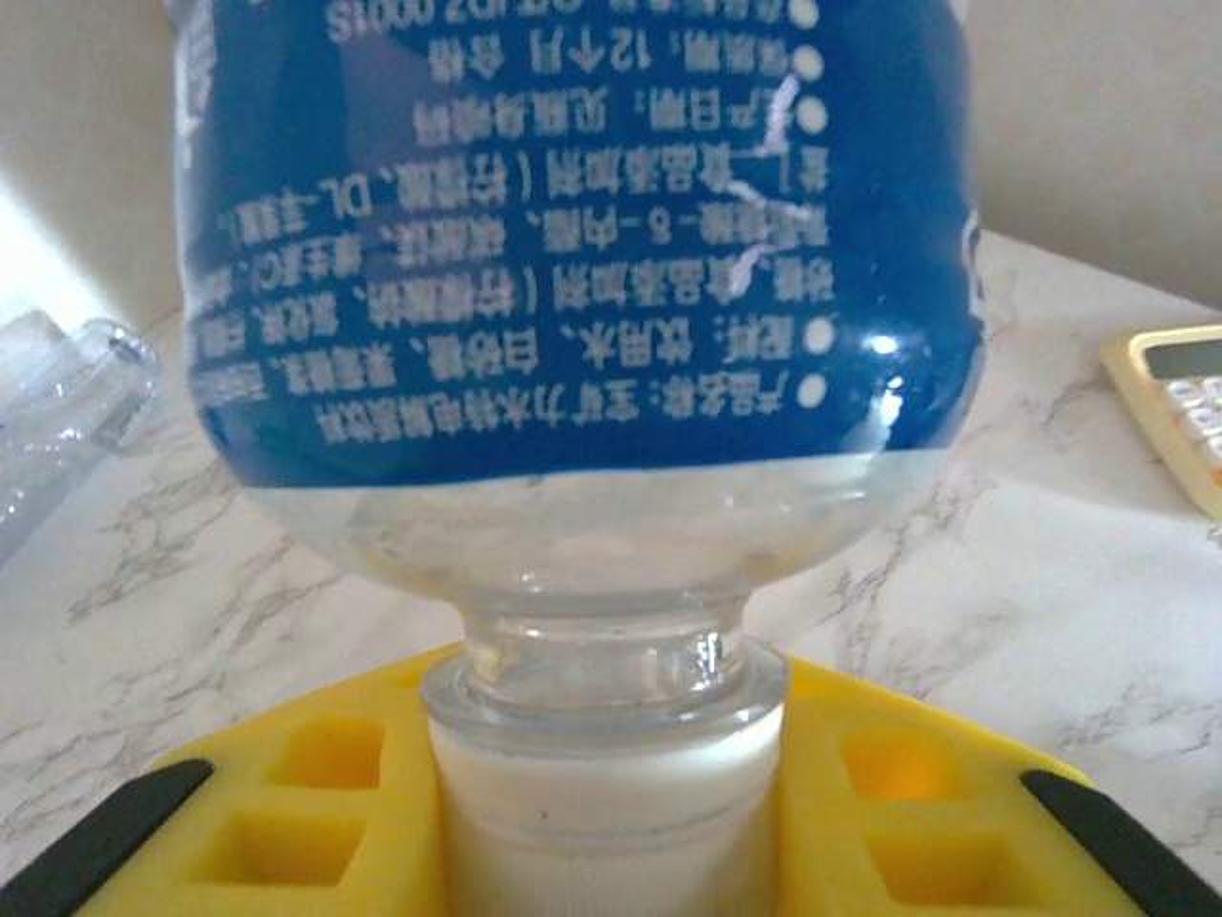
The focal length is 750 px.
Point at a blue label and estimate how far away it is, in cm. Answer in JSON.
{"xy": [499, 237], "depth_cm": 5.6}
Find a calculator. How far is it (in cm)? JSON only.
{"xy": [1165, 371], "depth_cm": 40.3}
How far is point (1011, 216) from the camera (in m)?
0.561
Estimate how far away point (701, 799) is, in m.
0.065
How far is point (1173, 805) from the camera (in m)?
0.293
